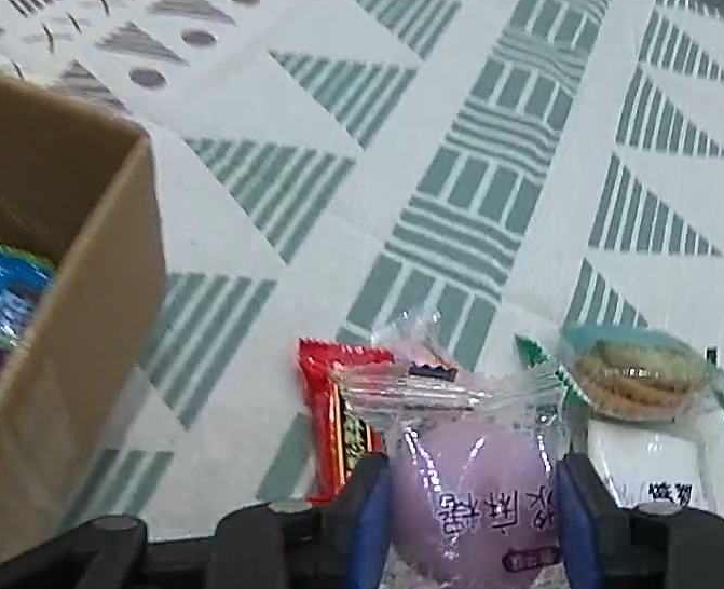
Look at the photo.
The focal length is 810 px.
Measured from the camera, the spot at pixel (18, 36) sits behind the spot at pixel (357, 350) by 6.8 cm.
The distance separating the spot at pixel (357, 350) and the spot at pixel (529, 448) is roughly 14.8 cm.
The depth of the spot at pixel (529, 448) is 13.8 cm.
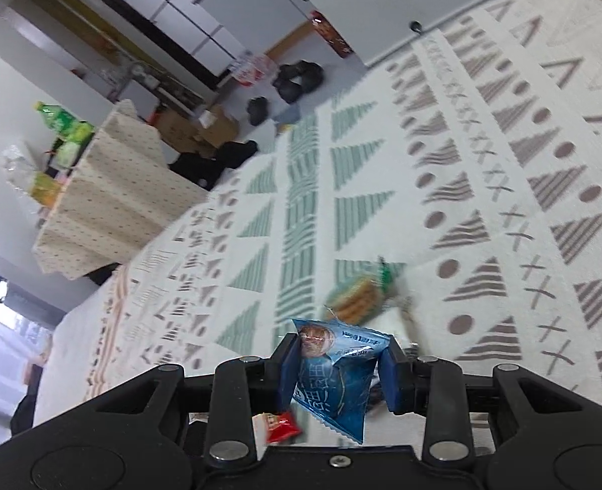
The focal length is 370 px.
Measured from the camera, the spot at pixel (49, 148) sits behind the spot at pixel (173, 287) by 97.3 cm.
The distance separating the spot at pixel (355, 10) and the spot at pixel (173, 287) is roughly 118.2 cm.
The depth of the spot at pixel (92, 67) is 251.5 cm.
